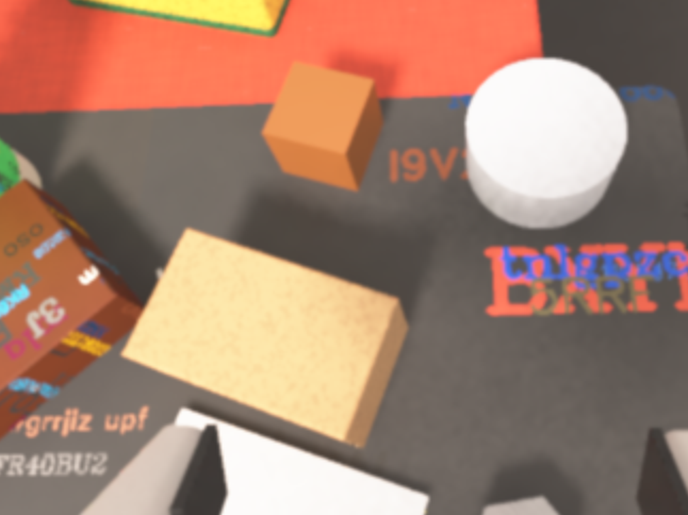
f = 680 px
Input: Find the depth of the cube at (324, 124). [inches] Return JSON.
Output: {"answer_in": 9.9}
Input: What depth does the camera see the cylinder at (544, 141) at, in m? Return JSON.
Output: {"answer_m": 0.238}
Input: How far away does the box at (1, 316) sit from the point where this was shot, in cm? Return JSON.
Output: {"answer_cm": 25.2}
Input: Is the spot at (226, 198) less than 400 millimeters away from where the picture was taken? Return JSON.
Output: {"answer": true}
